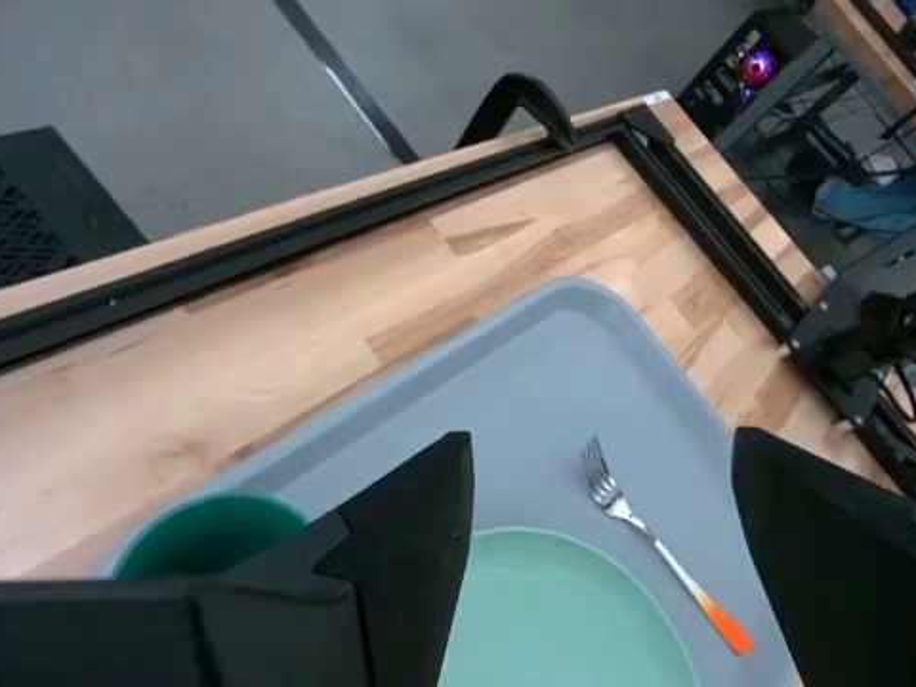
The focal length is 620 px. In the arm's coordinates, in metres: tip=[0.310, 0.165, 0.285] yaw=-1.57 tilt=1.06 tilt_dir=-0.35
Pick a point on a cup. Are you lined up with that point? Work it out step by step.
Cup: pixel (218, 535)
Going straight down, the gripper lands at: (268, 667)
Error right in the image ≈ -0.045 m
Error up in the image ≈ 0.039 m
Image right, in the arm's axes = (cos(yaw), sin(yaw)) = (cos(-1.57), sin(-1.57)) = (0.001, -1.000)
Image up, in the arm's axes = (-sin(yaw), cos(yaw)) = (1.000, 0.001)
Move = error right × image right + error up × image up = -0.045 × (0.001, -1.000) + 0.039 × (1.000, 0.001) = (0.039, 0.045) m
New position = tip + move = (0.310, 0.165) + (0.039, 0.045) = (0.349, 0.210) m
Distance to move = √(0.039² + 0.045²) = 0.060 m
Lined up (within 0.02 m)? 0.060 ≥ 0.02, so no
